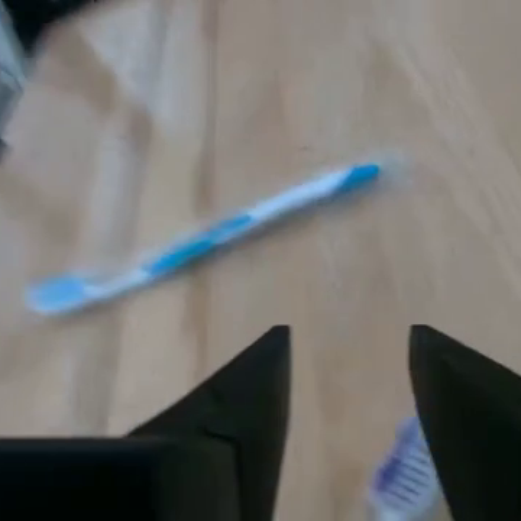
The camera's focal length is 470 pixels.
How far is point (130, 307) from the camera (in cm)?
23.0
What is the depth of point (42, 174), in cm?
35.1
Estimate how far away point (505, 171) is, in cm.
18.5
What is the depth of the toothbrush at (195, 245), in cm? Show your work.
Real size ~ 18.7 cm
Edges: (30, 308), (378, 176)
Apparent size = sqrt((378 - 30)**2 + (308 - 176)**2) = 372 px
Distance from the camera = focal length * real size / apparent size = 470 * 18.7 / 372 = 23.6 cm
